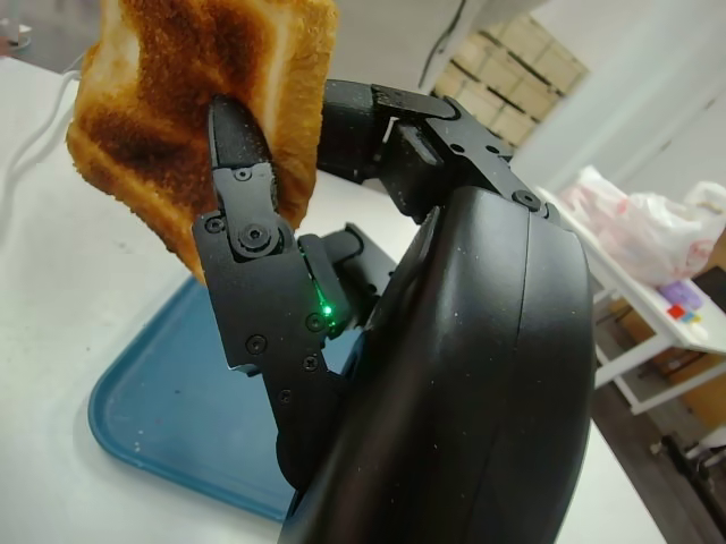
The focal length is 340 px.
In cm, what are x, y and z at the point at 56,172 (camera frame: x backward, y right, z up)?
(-27.1, -23.9, 7.6)

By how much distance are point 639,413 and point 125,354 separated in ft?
10.399

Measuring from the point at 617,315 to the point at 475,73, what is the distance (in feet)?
8.491

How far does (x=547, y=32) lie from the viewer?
3.022 metres

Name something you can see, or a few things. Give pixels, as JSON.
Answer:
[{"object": "toast", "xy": [180, 109]}]

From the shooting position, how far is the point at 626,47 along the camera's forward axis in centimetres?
311.0

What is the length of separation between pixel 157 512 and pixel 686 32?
193.17 inches

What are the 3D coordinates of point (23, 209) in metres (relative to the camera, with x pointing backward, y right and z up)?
(-0.237, -0.233, 0.041)

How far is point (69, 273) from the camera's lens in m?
0.223

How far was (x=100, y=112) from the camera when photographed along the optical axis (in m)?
0.093

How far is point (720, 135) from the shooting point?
10.750ft

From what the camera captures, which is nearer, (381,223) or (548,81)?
(381,223)

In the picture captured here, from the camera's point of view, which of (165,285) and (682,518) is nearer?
(165,285)

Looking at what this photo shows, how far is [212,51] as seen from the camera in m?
0.092

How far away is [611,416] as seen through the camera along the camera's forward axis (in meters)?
2.143

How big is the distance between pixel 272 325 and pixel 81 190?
0.296 meters

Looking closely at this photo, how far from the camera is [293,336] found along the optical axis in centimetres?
7.0

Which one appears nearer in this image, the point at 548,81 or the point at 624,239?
the point at 624,239
